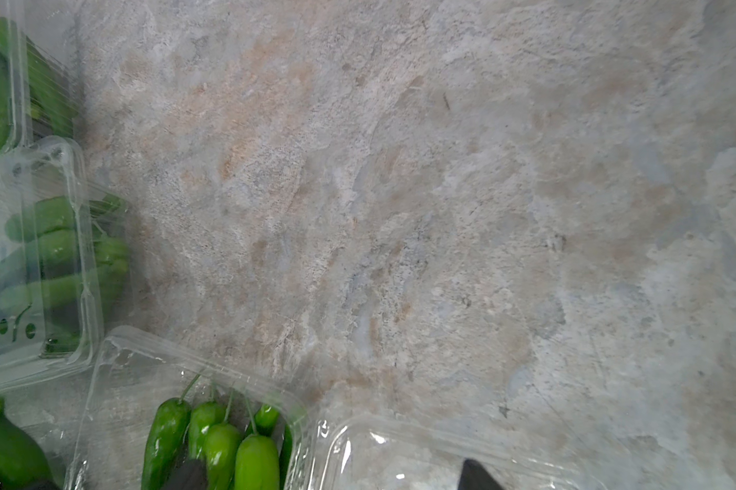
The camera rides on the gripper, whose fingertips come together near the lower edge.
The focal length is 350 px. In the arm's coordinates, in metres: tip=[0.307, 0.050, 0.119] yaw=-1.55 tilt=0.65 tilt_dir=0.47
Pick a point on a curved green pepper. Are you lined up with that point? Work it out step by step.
Curved green pepper: at (257, 466)
Where the gripper would land, going straight down: (401, 396)
Error right in the picture ≈ -0.073 m
Error up in the picture ≈ -0.032 m
Picture right, in the arm's axes = (cos(yaw), sin(yaw)) = (cos(-1.55), sin(-1.55)) = (0.021, -1.000)
Picture up, in the arm's axes = (-sin(yaw), cos(yaw)) = (1.000, 0.021)
Move = error right × picture right + error up × picture up = -0.073 × (0.021, -1.000) + (-0.032) × (1.000, 0.021) = (-0.034, 0.072) m
Target = tip + move = (0.307, 0.050) + (-0.034, 0.072) = (0.273, 0.122) m
Distance to move = √((-0.034)² + 0.072²) = 0.080 m
Lined up (within 0.02 m)? 0.080 ≥ 0.02, so no
